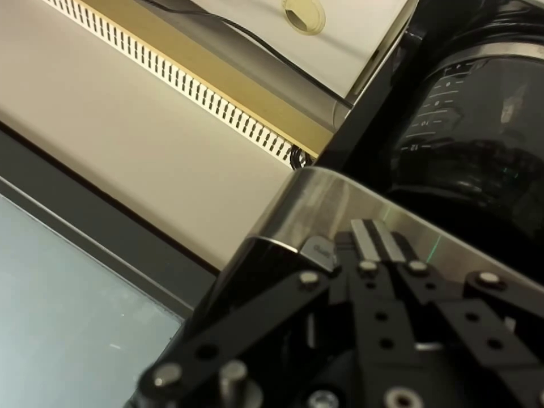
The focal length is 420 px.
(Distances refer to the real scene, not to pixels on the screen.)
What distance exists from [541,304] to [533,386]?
0.140ft

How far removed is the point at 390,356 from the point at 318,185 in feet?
0.386

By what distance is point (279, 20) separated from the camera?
0.630 metres

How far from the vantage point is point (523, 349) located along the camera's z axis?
0.084 meters

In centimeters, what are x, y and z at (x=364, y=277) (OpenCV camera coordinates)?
(2.8, 2.2, 12.3)

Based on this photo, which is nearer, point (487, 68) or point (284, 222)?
point (284, 222)

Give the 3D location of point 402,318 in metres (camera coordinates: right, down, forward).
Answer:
(0.030, 0.027, 0.095)

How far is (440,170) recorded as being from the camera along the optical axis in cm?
23.9

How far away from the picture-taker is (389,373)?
0.076 m

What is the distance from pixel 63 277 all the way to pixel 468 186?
0.596 meters

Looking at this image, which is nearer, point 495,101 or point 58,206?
point 495,101

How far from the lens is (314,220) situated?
18.2 cm

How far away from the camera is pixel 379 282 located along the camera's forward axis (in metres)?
0.120

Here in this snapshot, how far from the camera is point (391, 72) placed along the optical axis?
1.016 ft

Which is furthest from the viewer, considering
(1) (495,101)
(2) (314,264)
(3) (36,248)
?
(3) (36,248)

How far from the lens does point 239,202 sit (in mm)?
597

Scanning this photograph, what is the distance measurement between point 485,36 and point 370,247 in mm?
219
